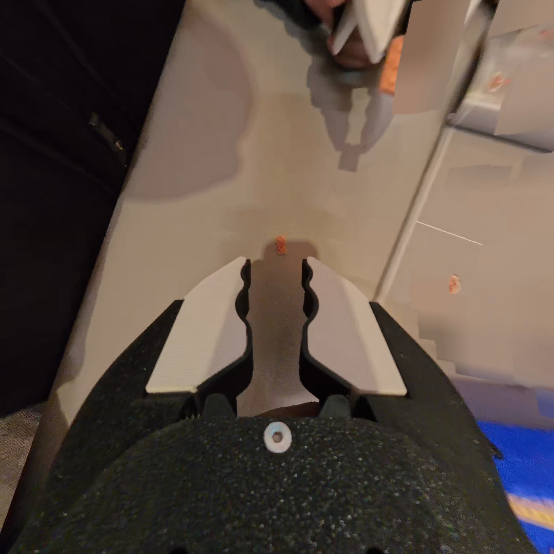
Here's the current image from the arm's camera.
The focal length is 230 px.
pixel <7, 288> depth: 6.4 in
foreground pick, pixel <239, 220> vs pixel <364, 303>: pixel <364, 303>
pixel <441, 396> vs pixel <413, 154> nearer camera: pixel <441, 396>
pixel <194, 168> depth estimate: 9.1 in
depth reading for pixel <223, 207>: 8.7 in
estimated 3D distance, pixel <223, 207> to pixel <441, 396>: 8.3 in
straight-line distance pixel <7, 288> to pixel <413, 154>: 13.3 in
